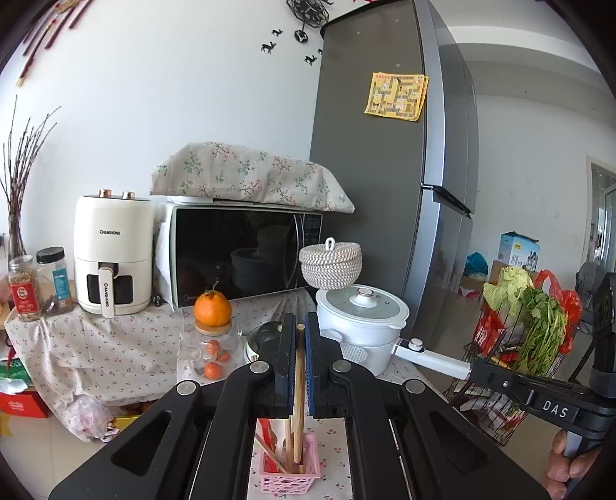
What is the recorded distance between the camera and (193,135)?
2.301ft

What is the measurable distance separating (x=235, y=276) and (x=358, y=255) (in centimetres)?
33.0

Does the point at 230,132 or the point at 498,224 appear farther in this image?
the point at 498,224

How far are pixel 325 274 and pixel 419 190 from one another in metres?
0.416

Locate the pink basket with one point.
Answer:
(290, 471)

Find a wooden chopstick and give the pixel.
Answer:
(299, 388)

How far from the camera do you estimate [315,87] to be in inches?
37.49

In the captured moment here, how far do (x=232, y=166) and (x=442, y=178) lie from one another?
602 millimetres

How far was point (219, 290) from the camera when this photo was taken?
1.929 feet

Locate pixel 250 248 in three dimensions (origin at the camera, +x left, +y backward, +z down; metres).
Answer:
(0.134, -0.619, -0.030)

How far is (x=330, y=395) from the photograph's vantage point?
66 mm

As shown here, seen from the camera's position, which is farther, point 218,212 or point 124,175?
point 124,175

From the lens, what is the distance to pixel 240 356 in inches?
21.13

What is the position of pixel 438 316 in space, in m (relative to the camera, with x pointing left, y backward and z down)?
(-0.684, -1.012, 0.283)

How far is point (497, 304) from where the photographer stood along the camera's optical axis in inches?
15.74

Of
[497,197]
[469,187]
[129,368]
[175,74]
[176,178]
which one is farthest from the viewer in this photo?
[497,197]

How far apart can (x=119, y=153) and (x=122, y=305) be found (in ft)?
1.637

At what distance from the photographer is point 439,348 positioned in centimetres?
123.2

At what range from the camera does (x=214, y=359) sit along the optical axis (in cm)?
49.5
